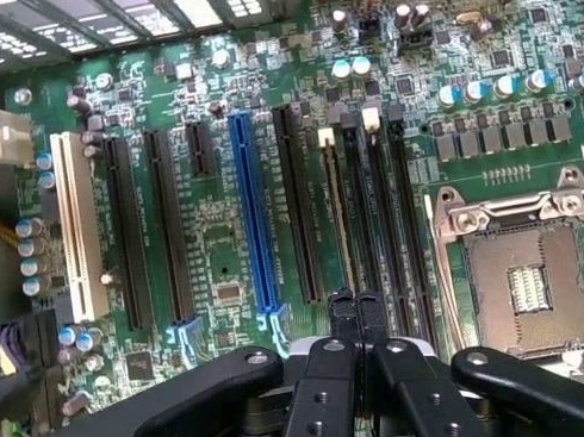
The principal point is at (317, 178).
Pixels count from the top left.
Q1. Give three numbers, x, y, z, in centimetres: the position of the ram relative to the camera, with axes x right, y down, z forward.
A1. 1.0, 1.7, 21.3

Q2. Where is the empty processor socket located with respect to the camera? Answer as x, y, z in centimetres, with axes x right, y down, z forward.
A2. 9.3, 4.8, 20.8

